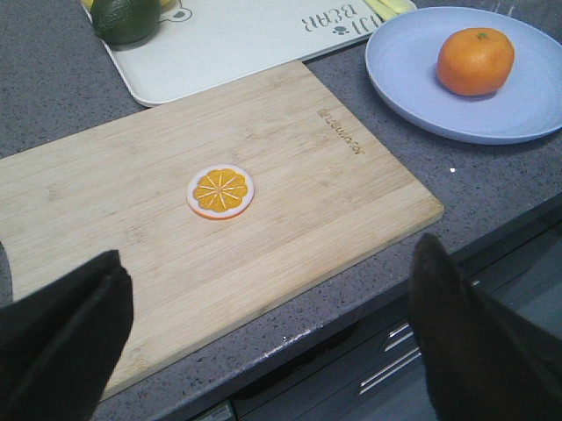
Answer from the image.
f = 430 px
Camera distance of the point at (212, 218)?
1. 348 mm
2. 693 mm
1
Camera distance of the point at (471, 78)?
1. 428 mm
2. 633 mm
1
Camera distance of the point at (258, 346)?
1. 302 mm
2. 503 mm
1
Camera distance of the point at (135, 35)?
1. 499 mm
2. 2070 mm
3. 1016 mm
1
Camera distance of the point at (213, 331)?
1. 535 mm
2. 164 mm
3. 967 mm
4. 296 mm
4
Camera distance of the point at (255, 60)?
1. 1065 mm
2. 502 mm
2
